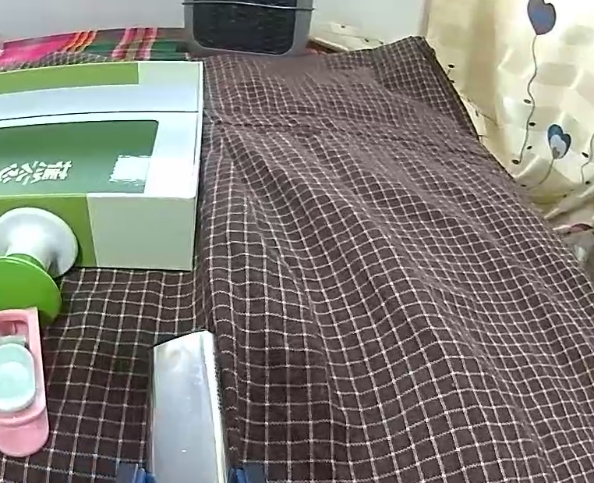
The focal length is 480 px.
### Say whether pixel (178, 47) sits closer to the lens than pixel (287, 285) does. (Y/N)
N

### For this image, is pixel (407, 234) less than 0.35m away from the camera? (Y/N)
Y

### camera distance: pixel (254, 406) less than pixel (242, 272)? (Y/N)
Y

